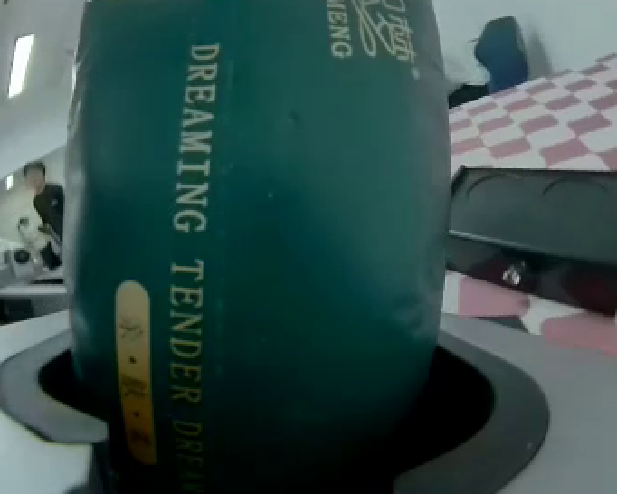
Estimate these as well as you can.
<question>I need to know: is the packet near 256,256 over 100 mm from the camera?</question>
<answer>no</answer>
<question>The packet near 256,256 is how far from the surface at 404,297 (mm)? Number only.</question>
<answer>44</answer>
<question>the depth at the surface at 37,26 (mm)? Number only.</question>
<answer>1414</answer>
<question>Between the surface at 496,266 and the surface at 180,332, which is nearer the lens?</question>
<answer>surface at 180,332</answer>
